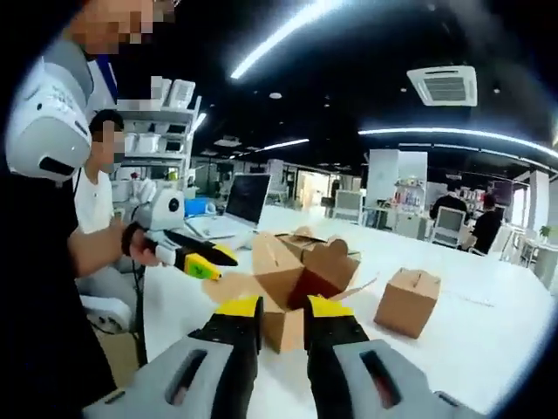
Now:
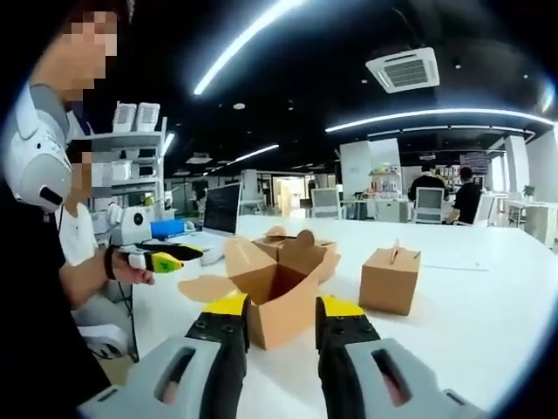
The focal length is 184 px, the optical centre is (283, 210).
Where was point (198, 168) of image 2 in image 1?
[226, 150]
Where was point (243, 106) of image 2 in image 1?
[280, 95]
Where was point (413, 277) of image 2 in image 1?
[432, 303]
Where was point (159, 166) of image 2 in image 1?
[188, 143]
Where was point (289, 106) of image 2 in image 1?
[325, 103]
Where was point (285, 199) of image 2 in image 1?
[307, 194]
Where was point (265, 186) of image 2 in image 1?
[289, 178]
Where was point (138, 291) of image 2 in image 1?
[152, 273]
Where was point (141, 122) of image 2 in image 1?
[175, 99]
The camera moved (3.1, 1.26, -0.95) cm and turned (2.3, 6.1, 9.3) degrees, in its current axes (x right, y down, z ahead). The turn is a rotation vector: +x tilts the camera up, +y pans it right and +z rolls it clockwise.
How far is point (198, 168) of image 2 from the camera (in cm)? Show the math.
In image 1: (226, 150)
Lens distortion: too large to triangulate
Depth by eye ≈ 529.6 cm
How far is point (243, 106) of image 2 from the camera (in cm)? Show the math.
In image 1: (280, 95)
Lens distortion: too large to triangulate
Depth by eye ≈ 304.1 cm
